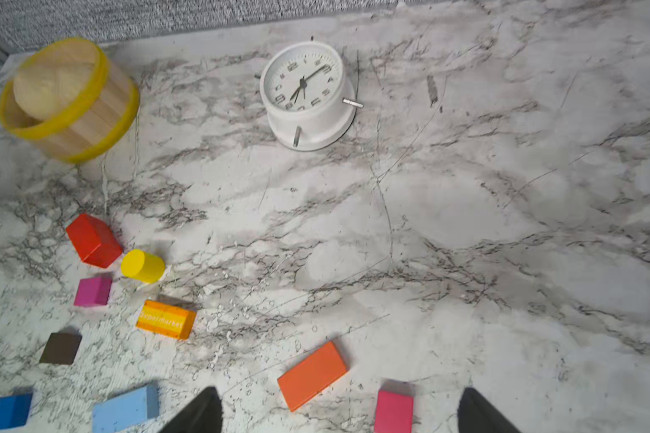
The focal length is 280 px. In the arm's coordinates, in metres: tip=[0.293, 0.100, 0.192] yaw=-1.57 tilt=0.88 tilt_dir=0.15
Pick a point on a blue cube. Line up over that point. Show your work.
Blue cube: at (10, 408)
Spot straight below the gripper: (373, 384)
Gap right in the image ≈ -0.382 m
Gap up in the image ≈ -0.023 m
Image right, in the arm's axes = (cos(yaw), sin(yaw)) = (cos(-1.57), sin(-1.57)) = (0.001, -1.000)
Image up, in the arm's axes = (-sin(yaw), cos(yaw)) = (1.000, 0.001)
Move = gap right * image right + gap up * image up = -0.382 * (0.001, -1.000) + (-0.023) * (1.000, 0.001) = (-0.023, 0.382) m
New position = tip + move = (0.293, 0.100) + (-0.023, 0.382) = (0.270, 0.482) m
Distance to move = sqrt((-0.023)^2 + 0.382^2) = 0.383 m
Lined up before moving (within 0.02 m)? 0.383 >= 0.02, so no
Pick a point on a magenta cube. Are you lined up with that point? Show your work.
Magenta cube: at (94, 287)
Spot straight below the gripper: (373, 384)
Gap right in the image ≈ -0.316 m
Gap up in the image ≈ 0.095 m
Image right, in the arm's axes = (cos(yaw), sin(yaw)) = (cos(-1.57), sin(-1.57)) = (0.001, -1.000)
Image up, in the arm's axes = (-sin(yaw), cos(yaw)) = (1.000, 0.001)
Move = gap right * image right + gap up * image up = -0.316 * (0.001, -1.000) + 0.095 * (1.000, 0.001) = (0.095, 0.316) m
New position = tip + move = (0.293, 0.100) + (0.095, 0.316) = (0.388, 0.416) m
Distance to move = sqrt(0.095^2 + 0.316^2) = 0.330 m
Lined up (within 0.02 m)? 0.330 >= 0.02, so no
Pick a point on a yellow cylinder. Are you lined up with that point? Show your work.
Yellow cylinder: at (142, 266)
Spot straight below the gripper: (373, 384)
Gap right in the image ≈ -0.243 m
Gap up in the image ≈ 0.109 m
Image right, in the arm's axes = (cos(yaw), sin(yaw)) = (cos(-1.57), sin(-1.57)) = (0.001, -1.000)
Image up, in the arm's axes = (-sin(yaw), cos(yaw)) = (1.000, 0.001)
Move = gap right * image right + gap up * image up = -0.243 * (0.001, -1.000) + 0.109 * (1.000, 0.001) = (0.109, 0.243) m
New position = tip + move = (0.293, 0.100) + (0.109, 0.243) = (0.402, 0.343) m
Distance to move = sqrt(0.109^2 + 0.243^2) = 0.266 m
Lined up (within 0.02 m)? 0.266 >= 0.02, so no
